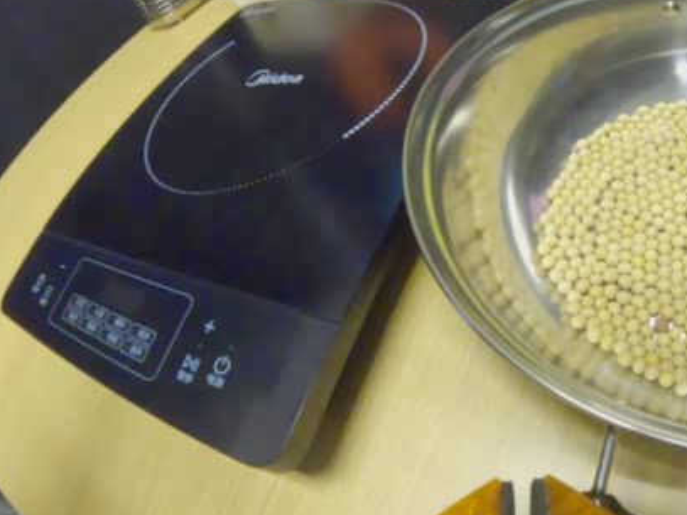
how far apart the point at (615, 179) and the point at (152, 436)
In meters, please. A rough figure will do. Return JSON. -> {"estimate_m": 0.28}
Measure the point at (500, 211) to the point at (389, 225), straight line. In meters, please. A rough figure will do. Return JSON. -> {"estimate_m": 0.05}
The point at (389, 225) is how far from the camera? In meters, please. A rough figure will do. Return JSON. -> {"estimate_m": 0.22}
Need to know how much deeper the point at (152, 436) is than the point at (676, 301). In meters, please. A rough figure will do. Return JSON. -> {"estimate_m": 0.08}
